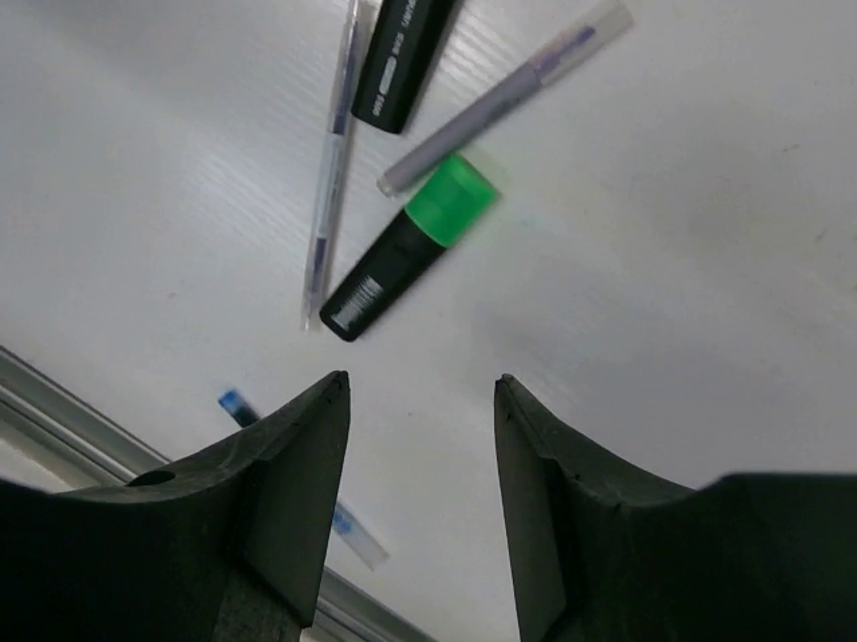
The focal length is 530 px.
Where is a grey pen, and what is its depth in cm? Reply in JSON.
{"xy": [608, 20], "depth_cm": 19.9}
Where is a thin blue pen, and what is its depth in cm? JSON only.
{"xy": [328, 193], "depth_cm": 24.1}
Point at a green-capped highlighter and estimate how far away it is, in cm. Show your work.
Location: (457, 194)
Endpoints: (384, 231), (425, 269)
Size in pixels = sqrt((425 - 384)**2 + (269 - 231)**2) = 56 px
Actual size ~ 2.5 cm
Distance from the camera = focal length * actual size / size in pixels = 530 * 2.5 / 56 = 23.7 cm
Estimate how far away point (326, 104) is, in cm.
23.2
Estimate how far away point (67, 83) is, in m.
0.25
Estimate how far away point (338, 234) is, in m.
0.25
